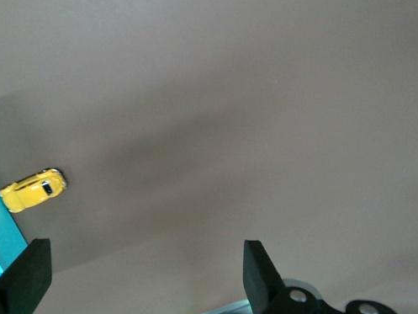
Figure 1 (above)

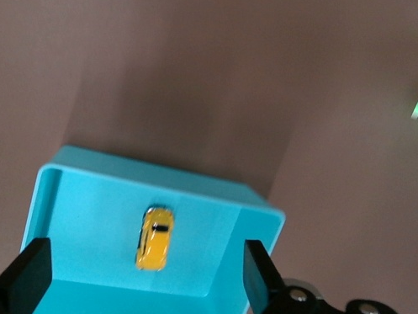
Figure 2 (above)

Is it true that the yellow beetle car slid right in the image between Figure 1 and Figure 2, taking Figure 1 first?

yes

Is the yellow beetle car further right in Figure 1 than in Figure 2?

no

